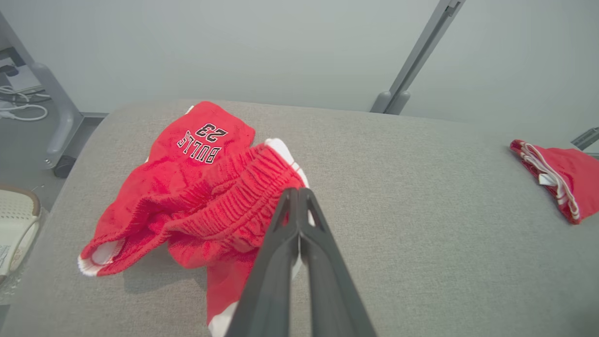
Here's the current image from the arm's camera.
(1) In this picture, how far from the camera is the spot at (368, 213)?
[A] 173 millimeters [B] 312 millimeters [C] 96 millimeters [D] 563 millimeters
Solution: B
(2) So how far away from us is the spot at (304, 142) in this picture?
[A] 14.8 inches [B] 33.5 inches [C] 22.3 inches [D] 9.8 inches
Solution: A
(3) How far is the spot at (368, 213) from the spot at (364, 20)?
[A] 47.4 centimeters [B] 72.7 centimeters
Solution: A
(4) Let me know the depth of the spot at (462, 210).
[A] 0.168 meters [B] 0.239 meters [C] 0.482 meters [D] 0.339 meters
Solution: D
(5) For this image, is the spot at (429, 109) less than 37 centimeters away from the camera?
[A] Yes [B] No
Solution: B
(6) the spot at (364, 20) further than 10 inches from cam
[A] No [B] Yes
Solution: B
